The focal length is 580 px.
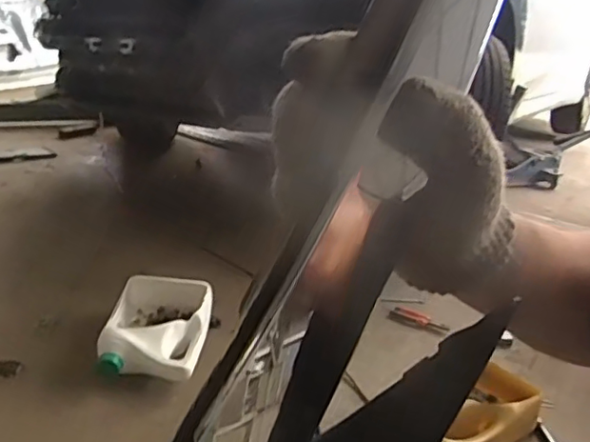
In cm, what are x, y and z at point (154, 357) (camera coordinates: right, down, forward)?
(-28.2, 27.4, 116.7)

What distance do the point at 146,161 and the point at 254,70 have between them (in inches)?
47.74

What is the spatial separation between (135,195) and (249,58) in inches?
41.46

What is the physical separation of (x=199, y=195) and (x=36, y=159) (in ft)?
2.227

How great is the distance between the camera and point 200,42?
1608 millimetres

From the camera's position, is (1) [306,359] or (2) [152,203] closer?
(1) [306,359]

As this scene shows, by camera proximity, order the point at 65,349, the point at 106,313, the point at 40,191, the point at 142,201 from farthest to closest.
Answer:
the point at 142,201
the point at 40,191
the point at 106,313
the point at 65,349

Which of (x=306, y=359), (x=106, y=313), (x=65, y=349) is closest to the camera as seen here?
(x=306, y=359)

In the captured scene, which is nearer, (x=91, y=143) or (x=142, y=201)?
(x=142, y=201)

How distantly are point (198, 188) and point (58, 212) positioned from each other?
674 millimetres

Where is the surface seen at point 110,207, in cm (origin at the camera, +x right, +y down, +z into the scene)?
(-71.1, -5.3, 224.1)

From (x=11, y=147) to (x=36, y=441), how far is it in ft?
6.298

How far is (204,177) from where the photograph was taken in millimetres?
2644

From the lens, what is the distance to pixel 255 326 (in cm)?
25.0

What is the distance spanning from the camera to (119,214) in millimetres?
2222

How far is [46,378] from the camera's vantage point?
3.940ft

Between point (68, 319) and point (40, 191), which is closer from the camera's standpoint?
point (68, 319)

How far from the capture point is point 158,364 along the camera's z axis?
1.163 metres

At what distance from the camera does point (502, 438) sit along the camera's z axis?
1.074m

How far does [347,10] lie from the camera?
5.115 ft

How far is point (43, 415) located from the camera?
1.120 m

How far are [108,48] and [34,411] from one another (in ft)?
3.590

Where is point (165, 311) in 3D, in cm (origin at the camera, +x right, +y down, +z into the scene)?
(-31.8, 22.3, 142.1)
